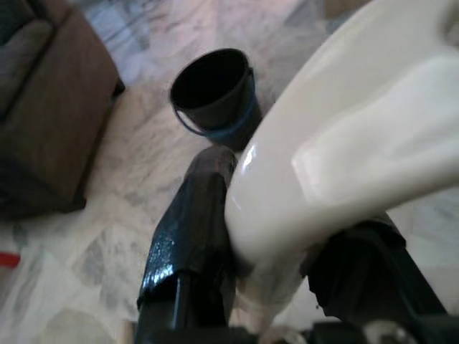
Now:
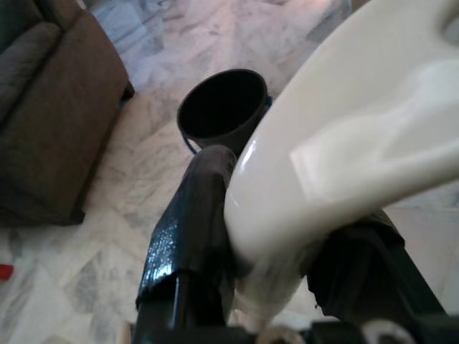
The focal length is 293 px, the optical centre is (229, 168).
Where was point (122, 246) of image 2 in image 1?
[125, 223]
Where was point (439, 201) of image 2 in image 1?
hidden
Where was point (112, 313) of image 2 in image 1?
[120, 282]
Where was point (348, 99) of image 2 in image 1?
moved
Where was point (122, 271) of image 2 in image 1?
[127, 245]
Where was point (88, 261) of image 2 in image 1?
[93, 240]
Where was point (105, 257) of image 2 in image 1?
[109, 235]
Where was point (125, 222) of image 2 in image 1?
[126, 202]
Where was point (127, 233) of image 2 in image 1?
[128, 211]
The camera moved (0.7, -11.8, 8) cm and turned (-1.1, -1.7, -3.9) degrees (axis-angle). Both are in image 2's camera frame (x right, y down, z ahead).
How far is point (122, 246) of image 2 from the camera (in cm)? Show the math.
Match in image 1: (125, 223)
Lens distortion: small
Corrected for the turn = (125, 223) rotated by (1.1, 1.7, 3.9) degrees = (132, 210)
Shift in y = 210 - 246 = -36 px
Pixels from centre = 210 - 168 = 42 px
Depth = (focal length * move down - pixels from centre * move ahead) / shift = (293 * (-11.8) - 42 * 8) / (-36) = (-3457.4 - 336) / (-36) = -3793.4 / (-36) = 105.4 cm
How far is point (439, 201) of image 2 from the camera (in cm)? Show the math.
Match in image 1: hidden, so can't triangulate
Depth ~ 77.1 cm
